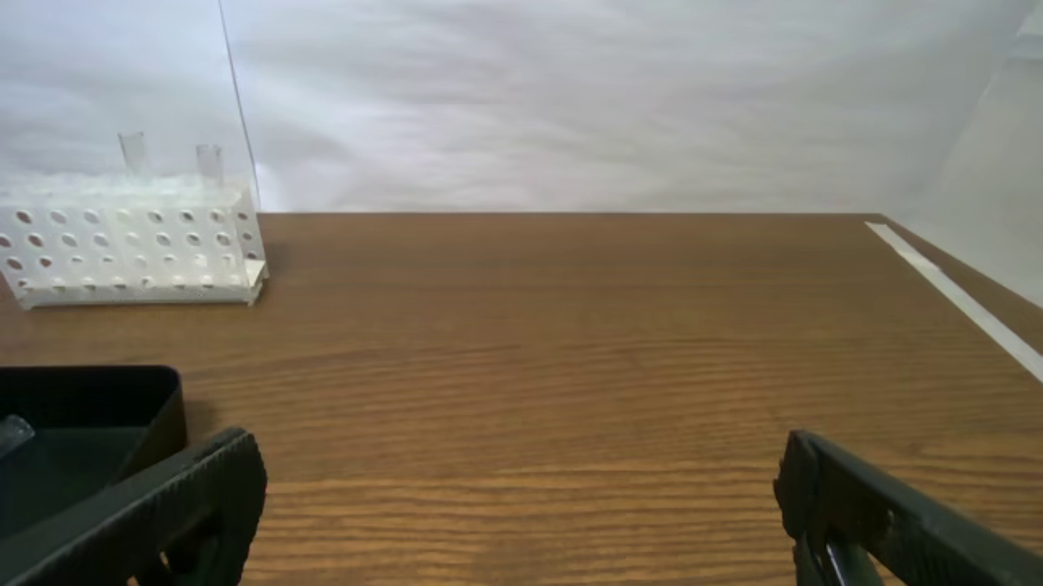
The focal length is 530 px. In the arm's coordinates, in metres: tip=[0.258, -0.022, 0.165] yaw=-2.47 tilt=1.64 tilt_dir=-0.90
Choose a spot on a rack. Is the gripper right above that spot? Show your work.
Rack: pixel (131, 244)
Going straight down, the gripper lands: below the picture
Error right in the picture: about -0.317 m
Error up in the picture: about 0.285 m
Picture right, in the arm's axes = (cos(yaw), sin(yaw)) = (cos(-2.47), sin(-2.47)) = (-0.783, -0.622)
Picture up, in the arm's axes = (-sin(yaw), cos(yaw)) = (0.622, -0.783)
Move = error right * picture right + error up * picture up = -0.317 * (-0.783, -0.622) + 0.285 * (0.622, -0.783) = (0.425, -0.026) m
New position = tip + move = (0.258, -0.022) + (0.425, -0.026) = (0.683, -0.048) m
Distance to move = sqrt(0.425^2 + (-0.026)^2) = 0.426 m
Lined up (within 0.02 m)? 0.426 >= 0.02, so no
